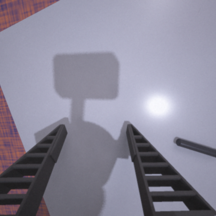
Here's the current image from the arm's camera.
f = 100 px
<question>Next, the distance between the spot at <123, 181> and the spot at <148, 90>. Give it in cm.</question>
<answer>~10.6 centimeters</answer>
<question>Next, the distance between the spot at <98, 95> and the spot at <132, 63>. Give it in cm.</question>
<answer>~4.6 centimeters</answer>
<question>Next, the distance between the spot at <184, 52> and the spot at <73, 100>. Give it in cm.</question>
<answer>~11.7 centimeters</answer>
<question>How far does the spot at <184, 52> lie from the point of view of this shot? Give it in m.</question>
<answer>I'd say 0.090 meters.</answer>
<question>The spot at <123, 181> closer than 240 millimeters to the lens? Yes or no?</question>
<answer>Yes</answer>
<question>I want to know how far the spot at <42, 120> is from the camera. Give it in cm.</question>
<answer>The spot at <42, 120> sits about 12.3 centimeters away.</answer>
